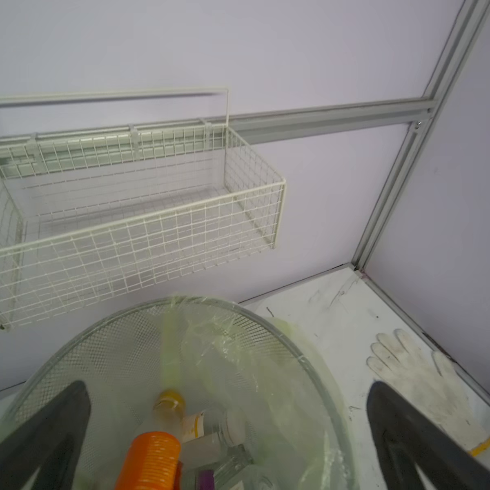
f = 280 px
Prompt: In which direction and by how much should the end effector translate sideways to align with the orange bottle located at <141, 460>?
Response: Just about 78 millimeters to the left.

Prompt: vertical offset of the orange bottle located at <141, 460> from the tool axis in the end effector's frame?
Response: Nudge it 187 millimeters down.

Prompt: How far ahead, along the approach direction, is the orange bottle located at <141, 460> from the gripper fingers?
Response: 78 millimeters from the fingertips.

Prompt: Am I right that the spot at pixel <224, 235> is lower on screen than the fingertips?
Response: No.

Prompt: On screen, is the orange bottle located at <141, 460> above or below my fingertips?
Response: In the image, the orange bottle located at <141, 460> is below the fingertips.

